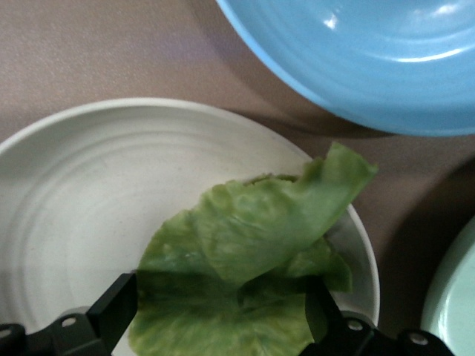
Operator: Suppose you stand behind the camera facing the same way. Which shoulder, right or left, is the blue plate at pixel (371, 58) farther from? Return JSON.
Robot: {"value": "left"}
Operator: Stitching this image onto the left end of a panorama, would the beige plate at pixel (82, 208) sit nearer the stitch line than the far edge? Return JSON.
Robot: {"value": "no"}
